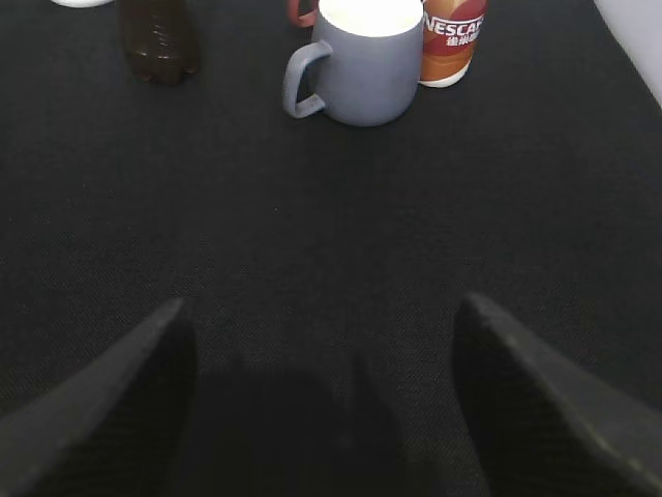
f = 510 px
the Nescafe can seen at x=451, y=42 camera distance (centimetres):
39.6
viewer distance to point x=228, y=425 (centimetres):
26.2
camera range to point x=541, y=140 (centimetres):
39.6
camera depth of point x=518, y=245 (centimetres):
33.6
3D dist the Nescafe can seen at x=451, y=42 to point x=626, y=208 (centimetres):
17.7
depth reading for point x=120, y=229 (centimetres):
33.0
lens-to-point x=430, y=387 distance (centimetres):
27.8
